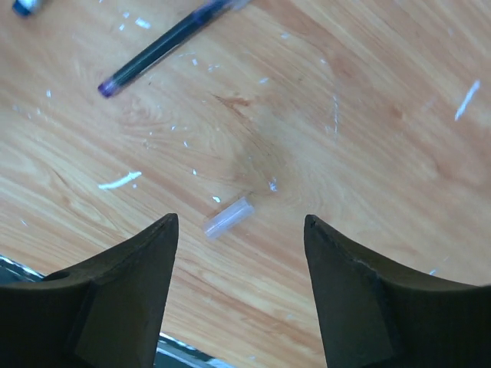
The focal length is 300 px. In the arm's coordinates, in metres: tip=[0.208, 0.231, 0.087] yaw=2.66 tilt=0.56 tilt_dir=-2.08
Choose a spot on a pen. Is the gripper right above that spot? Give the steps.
Pen: at (110, 83)
Going straight down, the gripper lands at: (233, 178)
Gap right in the image ≈ -0.076 m
Gap up in the image ≈ 0.066 m
Image right, in the arm's axes = (cos(yaw), sin(yaw)) = (cos(2.66), sin(2.66)) = (-0.886, 0.463)
Image up, in the arm's axes = (-sin(yaw), cos(yaw)) = (-0.463, -0.886)
Move = gap right * image right + gap up * image up = -0.076 * (-0.886, 0.463) + 0.066 * (-0.463, -0.886) = (0.037, -0.094) m
New position = tip + move = (0.208, 0.231) + (0.037, -0.094) = (0.245, 0.137) m
Distance to move = sqrt(0.037^2 + (-0.094)^2) = 0.101 m
Lined up (within 0.02 m)? 0.101 >= 0.02, so no
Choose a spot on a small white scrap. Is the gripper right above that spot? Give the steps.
Small white scrap: at (476, 86)
Going straight down, the gripper lands at: (233, 178)
Gap right in the image ≈ 0.164 m
Gap up in the image ≈ 0.066 m
Image right, in the arm's axes = (cos(yaw), sin(yaw)) = (cos(2.66), sin(2.66)) = (-0.886, 0.463)
Image up, in the arm's axes = (-sin(yaw), cos(yaw)) = (-0.463, -0.886)
Move = gap right * image right + gap up * image up = 0.164 * (-0.886, 0.463) + 0.066 * (-0.463, -0.886) = (-0.176, 0.017) m
New position = tip + move = (0.208, 0.231) + (-0.176, 0.017) = (0.032, 0.248) m
Distance to move = sqrt((-0.176)^2 + 0.017^2) = 0.177 m
Lined up (within 0.02 m)? 0.177 >= 0.02, so no
